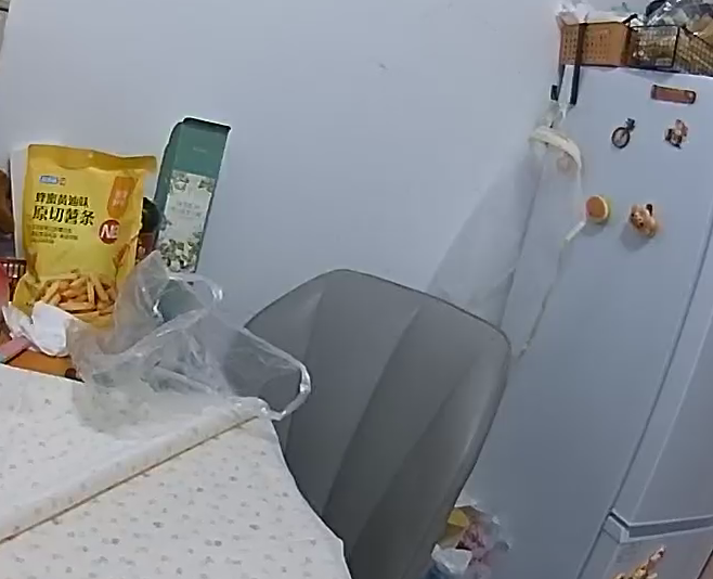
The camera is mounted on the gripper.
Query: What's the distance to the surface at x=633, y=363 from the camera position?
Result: 118.4 cm
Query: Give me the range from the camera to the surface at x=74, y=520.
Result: 50.1 cm
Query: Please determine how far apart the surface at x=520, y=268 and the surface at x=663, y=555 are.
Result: 69.7 cm
